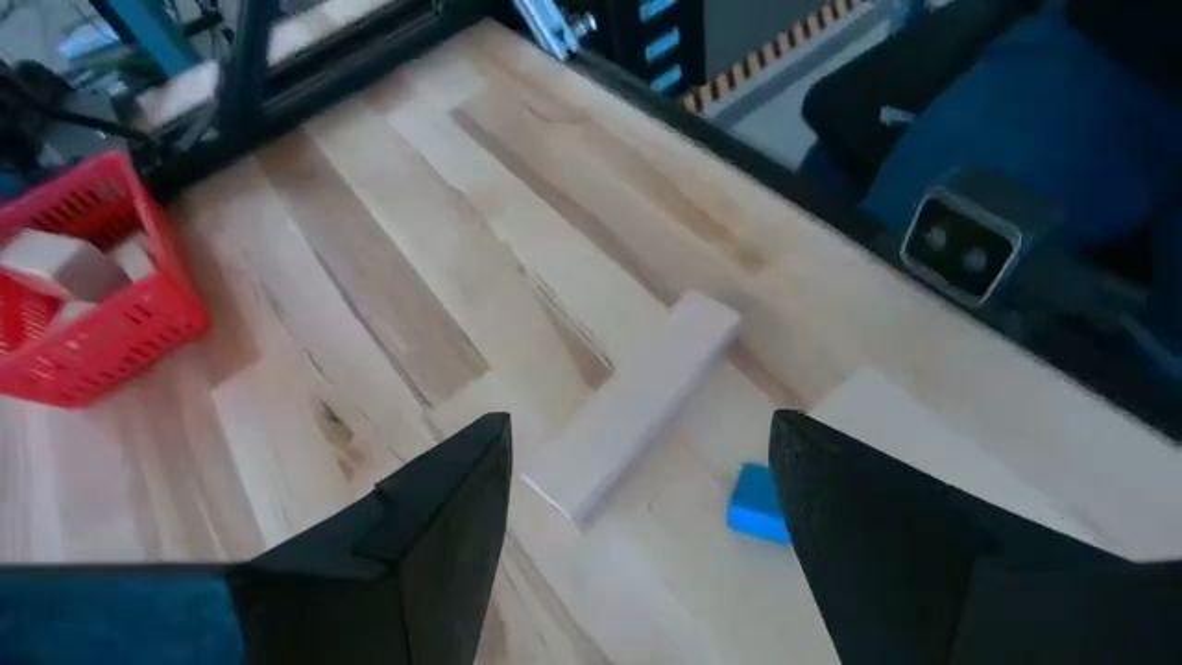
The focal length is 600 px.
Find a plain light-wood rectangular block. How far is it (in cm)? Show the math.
Location: (584, 460)
Endpoints: (549, 499), (718, 304)
Size in pixels = sqrt((718 - 549)^2 + (499 - 304)^2) = 258 px
Actual size: about 12.1 cm
Distance from the camera = focal length * actual size / size in pixels = 600 * 12.1 / 258 = 28.1 cm
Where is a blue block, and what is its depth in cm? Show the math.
Location: (752, 508)
Endpoints: (759, 466), (759, 536)
Size in pixels = 536 - 466 = 70 px
Actual size: about 2.7 cm
Distance from the camera = focal length * actual size / size in pixels = 600 * 2.7 / 70 = 23.1 cm
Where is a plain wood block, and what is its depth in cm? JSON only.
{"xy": [50, 261], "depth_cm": 37.3}
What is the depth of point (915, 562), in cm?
6.7
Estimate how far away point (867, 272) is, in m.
0.300
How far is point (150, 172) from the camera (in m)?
0.449
